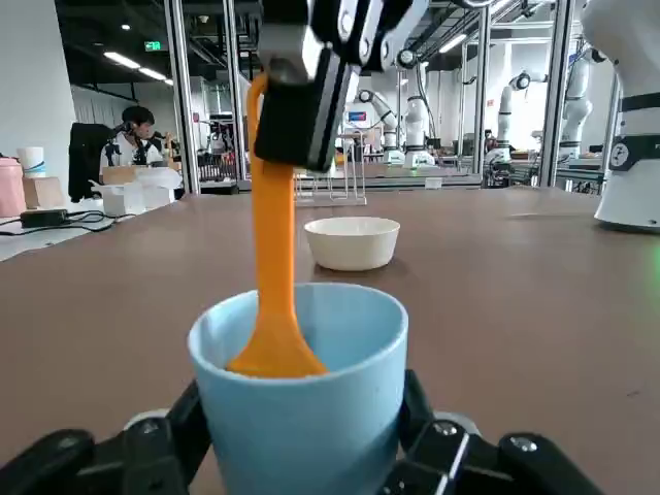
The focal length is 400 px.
[request] For the spot at (13, 239) and the brush at (270, 259), whose distance to the camera is larger?
A: the spot at (13, 239)
B: the brush at (270, 259)
[reply] A
[request] What's farther from the viewpoint: the spot at (506, 285) or the spot at (449, 448)?
A: the spot at (449, 448)
B: the spot at (506, 285)
[reply] B
[request] Which is the more faraway one, the blue cup at (300, 387) or the spot at (184, 100)?
A: the spot at (184, 100)
B: the blue cup at (300, 387)
[reply] A
[request] Need to know the nearer one: the spot at (422, 303) or the spot at (327, 103).
A: the spot at (422, 303)
B: the spot at (327, 103)
[reply] B
[request] Depth estimate for the spot at (380, 252), please.
A: 9.1 in
B: 18.5 in
[reply] B
